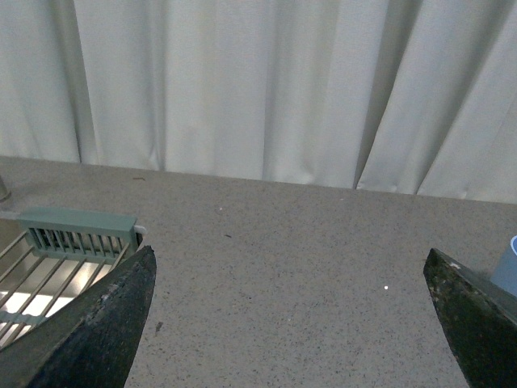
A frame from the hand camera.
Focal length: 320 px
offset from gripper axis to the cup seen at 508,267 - right: 28.8 cm / down: 19.5 cm
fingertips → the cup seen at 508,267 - 40.6 cm
